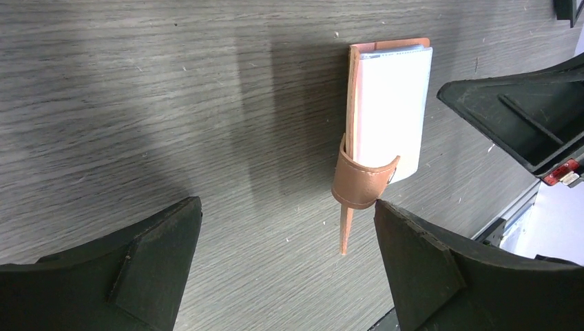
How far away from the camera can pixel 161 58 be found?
12.5 centimetres

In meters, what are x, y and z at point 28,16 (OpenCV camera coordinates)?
(-0.087, -0.049, 0.098)

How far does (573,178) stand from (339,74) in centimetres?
16.2

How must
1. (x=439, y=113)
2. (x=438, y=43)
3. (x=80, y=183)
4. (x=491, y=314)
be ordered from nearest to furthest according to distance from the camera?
(x=491, y=314) < (x=80, y=183) < (x=438, y=43) < (x=439, y=113)

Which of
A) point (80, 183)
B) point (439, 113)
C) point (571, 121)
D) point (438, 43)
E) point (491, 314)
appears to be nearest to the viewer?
point (491, 314)

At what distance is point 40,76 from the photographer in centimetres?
10.4

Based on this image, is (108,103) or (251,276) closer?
(108,103)

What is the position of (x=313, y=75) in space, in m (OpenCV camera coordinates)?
(0.013, -0.054, 0.178)

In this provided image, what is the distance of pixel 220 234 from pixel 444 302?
0.122 metres

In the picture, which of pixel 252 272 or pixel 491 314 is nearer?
pixel 491 314

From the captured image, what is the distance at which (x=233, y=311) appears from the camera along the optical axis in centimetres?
19.5

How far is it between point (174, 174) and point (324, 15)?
12.1cm

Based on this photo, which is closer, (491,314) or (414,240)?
(491,314)

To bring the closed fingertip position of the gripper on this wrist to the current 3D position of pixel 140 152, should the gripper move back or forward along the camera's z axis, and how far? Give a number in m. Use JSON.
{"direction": "back", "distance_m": 0.018}

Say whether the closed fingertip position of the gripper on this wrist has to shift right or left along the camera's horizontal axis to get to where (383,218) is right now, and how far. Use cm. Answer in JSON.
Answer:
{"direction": "right", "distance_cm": 4.5}

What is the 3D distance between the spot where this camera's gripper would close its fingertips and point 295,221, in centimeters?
5.9

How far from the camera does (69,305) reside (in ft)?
0.199

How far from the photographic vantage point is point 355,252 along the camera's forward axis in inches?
10.39

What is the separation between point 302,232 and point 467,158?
257 millimetres

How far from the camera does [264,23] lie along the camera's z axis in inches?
5.86

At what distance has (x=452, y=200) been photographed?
1.210 feet

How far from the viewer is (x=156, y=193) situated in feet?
0.462

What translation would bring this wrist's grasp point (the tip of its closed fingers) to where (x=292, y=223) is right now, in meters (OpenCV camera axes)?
(0.003, 0.021, 0.055)

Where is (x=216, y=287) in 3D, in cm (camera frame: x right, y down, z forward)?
(-4.6, 7.3, 18.0)

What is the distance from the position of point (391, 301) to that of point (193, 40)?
0.343m

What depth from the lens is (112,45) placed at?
113mm

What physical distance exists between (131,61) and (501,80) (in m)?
0.217
